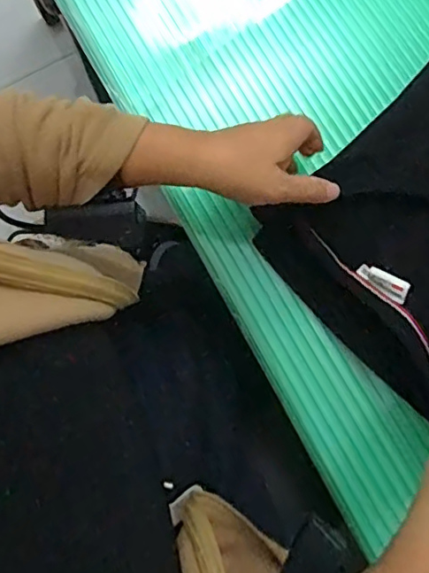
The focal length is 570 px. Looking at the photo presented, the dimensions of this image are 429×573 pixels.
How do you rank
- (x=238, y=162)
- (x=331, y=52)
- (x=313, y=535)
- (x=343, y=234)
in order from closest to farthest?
(x=238, y=162), (x=313, y=535), (x=343, y=234), (x=331, y=52)

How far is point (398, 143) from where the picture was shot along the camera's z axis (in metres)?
0.511

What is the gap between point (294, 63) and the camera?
2.272 feet

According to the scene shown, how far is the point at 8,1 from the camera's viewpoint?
1151 millimetres

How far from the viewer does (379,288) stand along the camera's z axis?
49.9 cm

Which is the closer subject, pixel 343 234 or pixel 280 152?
pixel 280 152

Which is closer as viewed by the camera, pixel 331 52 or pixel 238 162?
pixel 238 162

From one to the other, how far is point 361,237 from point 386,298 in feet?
0.179

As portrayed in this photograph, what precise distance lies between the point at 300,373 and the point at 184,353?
0.325 ft

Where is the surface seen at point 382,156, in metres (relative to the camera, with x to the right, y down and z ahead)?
(0.154, -0.122, 0.509)

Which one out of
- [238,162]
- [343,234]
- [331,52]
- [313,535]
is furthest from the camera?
[331,52]

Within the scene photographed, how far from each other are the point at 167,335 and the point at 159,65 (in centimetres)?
38.2

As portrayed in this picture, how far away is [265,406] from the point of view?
50.9cm

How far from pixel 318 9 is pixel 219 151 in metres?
0.365

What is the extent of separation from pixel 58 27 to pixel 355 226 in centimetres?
90.0

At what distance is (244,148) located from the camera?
40.8 centimetres

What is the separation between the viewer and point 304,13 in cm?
65.1

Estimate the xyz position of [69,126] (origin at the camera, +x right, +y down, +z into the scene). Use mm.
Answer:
(-102, -113, 380)

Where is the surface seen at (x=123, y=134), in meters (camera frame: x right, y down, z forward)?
(-0.065, -0.110, 0.389)

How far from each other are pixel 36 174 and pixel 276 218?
0.728 ft

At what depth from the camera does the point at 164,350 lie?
0.505m

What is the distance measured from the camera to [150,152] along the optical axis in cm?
39.3
